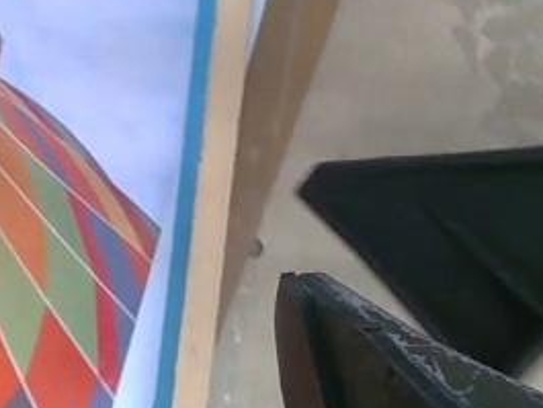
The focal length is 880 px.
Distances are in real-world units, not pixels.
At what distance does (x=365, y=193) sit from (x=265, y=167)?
0.419 feet

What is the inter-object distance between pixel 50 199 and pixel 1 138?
0.031 meters

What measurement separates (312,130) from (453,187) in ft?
0.496

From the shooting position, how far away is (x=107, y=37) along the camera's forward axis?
0.343m

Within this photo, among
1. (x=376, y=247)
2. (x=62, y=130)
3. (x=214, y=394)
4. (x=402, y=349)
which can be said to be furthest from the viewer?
(x=214, y=394)

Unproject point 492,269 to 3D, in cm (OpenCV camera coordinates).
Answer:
(5.2, 1.6, 23.1)

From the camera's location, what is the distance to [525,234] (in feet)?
0.761

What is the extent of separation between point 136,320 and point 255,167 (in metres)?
0.080

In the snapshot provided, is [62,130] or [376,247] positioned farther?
[62,130]

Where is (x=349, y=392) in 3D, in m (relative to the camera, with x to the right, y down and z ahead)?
(0.010, 0.025, 0.123)

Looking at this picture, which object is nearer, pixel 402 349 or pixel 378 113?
pixel 402 349

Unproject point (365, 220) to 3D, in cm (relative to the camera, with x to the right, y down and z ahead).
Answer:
(2.4, 0.4, 25.2)

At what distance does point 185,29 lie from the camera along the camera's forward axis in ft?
1.167

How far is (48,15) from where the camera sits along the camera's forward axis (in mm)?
332

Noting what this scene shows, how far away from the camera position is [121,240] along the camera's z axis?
1.149ft

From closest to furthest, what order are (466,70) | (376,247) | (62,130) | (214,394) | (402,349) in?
(402,349) → (376,247) → (62,130) → (214,394) → (466,70)

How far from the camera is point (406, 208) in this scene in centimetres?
24.6

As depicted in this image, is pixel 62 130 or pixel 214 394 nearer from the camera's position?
pixel 62 130

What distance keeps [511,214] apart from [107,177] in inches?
6.58

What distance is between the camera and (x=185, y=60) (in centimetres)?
35.6

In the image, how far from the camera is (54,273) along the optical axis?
33.9 centimetres

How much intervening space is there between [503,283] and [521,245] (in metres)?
0.011

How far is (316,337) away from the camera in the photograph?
137mm
